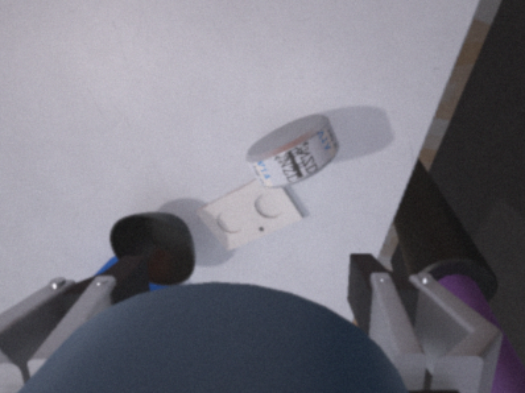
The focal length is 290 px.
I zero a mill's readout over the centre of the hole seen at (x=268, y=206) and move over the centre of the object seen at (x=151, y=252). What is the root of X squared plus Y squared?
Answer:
6.1 inches
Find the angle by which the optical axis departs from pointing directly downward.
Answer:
33°
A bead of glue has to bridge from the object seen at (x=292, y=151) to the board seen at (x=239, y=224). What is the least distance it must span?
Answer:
0.6 inches
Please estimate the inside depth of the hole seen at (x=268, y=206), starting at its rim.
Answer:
0.2 inches
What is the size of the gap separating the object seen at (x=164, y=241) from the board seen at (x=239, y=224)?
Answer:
0.8 inches
